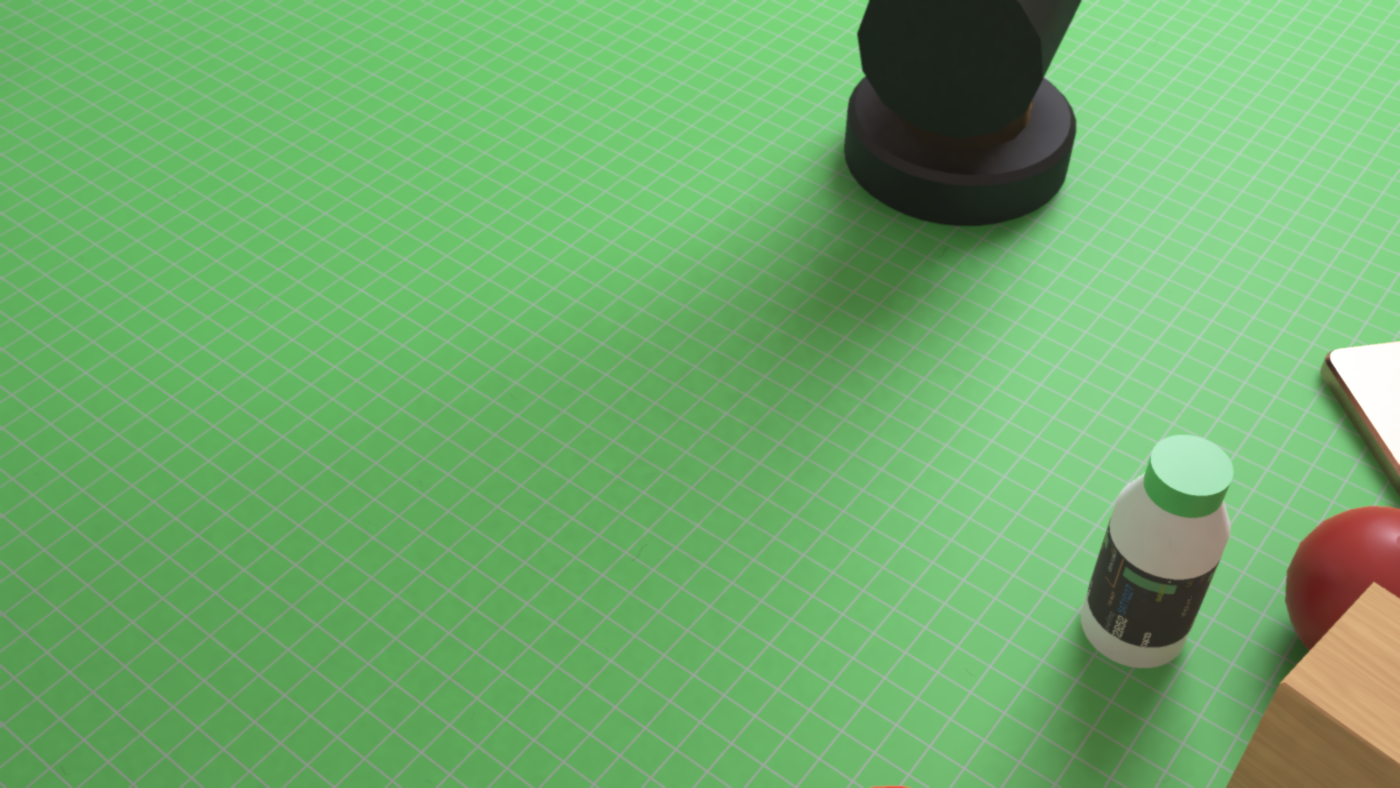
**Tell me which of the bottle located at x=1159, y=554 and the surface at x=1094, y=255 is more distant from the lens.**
surface at x=1094, y=255

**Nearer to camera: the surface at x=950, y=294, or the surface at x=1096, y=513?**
surface at x=1096, y=513

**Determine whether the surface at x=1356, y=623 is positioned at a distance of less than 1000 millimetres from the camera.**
yes

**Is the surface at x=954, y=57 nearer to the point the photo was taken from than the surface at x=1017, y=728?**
no

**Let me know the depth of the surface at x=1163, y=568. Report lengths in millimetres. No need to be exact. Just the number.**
556

